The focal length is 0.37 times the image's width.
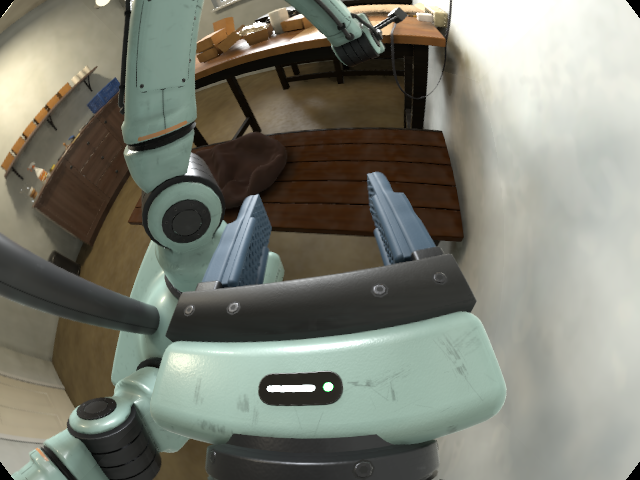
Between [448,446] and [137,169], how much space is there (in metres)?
0.649

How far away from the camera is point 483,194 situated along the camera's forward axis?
387 mm

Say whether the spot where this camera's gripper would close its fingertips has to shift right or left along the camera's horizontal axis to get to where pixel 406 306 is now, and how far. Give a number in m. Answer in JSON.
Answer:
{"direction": "right", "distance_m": 0.025}

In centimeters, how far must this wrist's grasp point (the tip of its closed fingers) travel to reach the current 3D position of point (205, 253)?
21.5

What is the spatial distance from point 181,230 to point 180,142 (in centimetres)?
10.2

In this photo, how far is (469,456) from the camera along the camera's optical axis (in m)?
0.196

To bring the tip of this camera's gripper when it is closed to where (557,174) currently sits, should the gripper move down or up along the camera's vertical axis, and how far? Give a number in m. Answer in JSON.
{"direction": "up", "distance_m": 0.046}

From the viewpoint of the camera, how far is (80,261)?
1.553 m

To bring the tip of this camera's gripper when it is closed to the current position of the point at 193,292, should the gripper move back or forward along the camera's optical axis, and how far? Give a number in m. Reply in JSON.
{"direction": "back", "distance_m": 0.078}

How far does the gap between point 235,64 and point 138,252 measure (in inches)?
56.01

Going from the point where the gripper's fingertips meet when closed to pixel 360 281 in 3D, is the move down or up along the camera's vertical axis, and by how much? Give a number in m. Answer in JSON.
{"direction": "down", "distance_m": 0.037}

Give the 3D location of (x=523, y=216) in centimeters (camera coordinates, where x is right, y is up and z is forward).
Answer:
(27.9, 3.2, 23.5)

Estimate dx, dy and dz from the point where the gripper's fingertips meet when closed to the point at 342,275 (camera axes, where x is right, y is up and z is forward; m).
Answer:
(0.009, -0.035, -0.083)

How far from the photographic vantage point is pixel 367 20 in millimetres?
306

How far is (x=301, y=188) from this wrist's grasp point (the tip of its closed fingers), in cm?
49.0

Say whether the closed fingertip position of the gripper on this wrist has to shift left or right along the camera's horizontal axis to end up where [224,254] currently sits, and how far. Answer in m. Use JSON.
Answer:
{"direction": "left", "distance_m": 0.042}

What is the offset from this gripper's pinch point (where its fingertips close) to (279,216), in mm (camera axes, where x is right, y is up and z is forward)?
(-102, 36, 446)

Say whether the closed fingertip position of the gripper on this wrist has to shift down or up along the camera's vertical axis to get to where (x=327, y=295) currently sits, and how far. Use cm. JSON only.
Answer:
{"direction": "down", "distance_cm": 4.0}

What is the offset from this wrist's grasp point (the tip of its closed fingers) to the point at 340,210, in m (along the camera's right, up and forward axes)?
(0.052, 0.047, 0.414)

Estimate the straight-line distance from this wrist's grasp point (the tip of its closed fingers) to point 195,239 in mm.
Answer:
189
